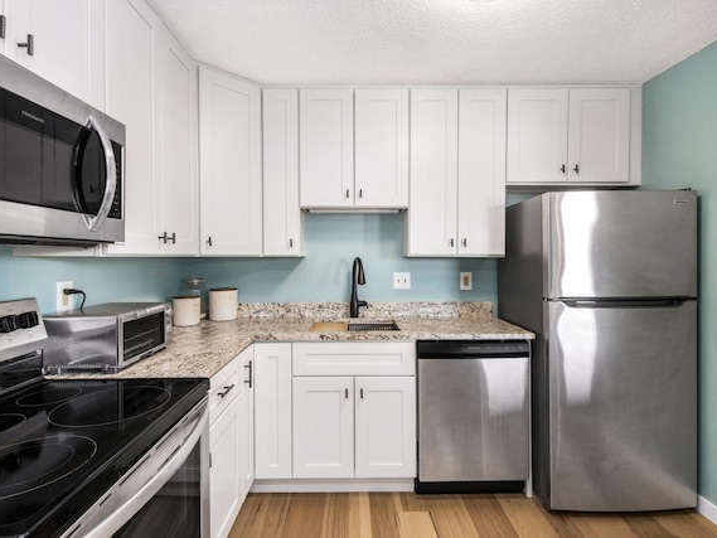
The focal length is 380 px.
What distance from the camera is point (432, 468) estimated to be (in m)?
2.03

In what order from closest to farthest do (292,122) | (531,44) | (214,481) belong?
(214,481) → (531,44) → (292,122)

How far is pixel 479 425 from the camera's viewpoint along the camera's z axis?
2.02 m

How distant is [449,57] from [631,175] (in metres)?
1.35

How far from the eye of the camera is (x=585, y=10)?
162 centimetres

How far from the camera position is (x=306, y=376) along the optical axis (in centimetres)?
205

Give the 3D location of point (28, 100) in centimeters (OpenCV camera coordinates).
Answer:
(-80, -41, 92)

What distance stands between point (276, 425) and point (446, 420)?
0.92m

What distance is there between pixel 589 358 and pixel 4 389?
7.65 ft

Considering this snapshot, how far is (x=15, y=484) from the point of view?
681 mm

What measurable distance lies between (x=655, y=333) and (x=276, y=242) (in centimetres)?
210

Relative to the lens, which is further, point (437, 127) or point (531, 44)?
point (437, 127)

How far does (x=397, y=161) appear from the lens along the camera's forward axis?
2328 mm

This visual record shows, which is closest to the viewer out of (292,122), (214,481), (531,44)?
(214,481)

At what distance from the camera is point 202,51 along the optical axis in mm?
1985

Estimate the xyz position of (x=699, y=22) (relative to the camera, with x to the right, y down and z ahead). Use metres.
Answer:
(1.54, -1.11, 1.71)

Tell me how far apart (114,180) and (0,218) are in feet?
1.11

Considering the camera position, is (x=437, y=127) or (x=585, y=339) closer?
(x=585, y=339)

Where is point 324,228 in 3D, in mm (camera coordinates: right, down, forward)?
(-237, -280, 2635)

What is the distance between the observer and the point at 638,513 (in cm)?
195

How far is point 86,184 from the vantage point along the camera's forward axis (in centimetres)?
110

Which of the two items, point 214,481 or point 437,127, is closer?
point 214,481

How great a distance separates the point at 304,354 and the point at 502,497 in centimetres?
133
